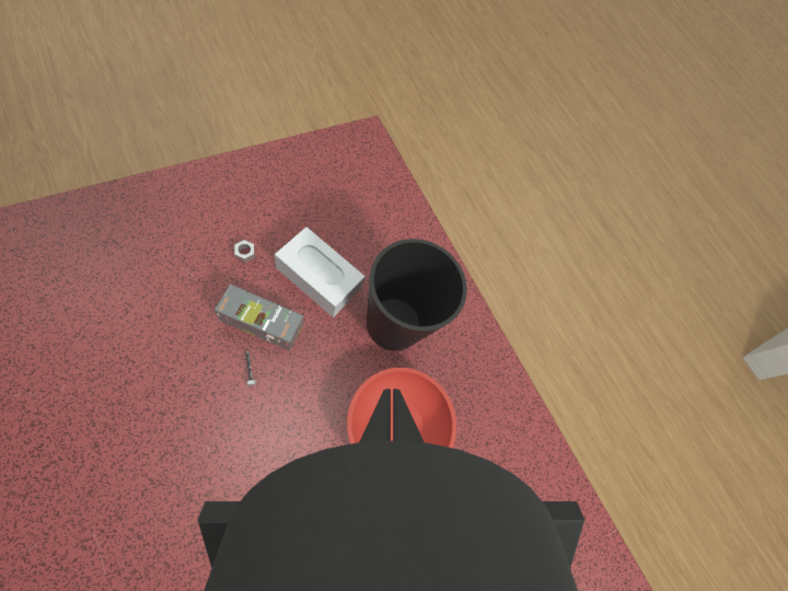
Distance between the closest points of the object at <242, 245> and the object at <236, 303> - 0.032 metres
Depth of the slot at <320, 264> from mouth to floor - 0.005 metres
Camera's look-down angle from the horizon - 65 deg
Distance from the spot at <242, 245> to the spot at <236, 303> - 0.066 metres
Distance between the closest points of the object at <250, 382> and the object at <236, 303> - 0.014 metres
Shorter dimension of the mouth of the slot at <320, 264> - 0.019 metres
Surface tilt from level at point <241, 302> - 0 deg
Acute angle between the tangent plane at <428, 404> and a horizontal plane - 44 deg
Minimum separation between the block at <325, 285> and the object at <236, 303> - 0.023 metres
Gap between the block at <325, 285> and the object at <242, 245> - 0.021 metres
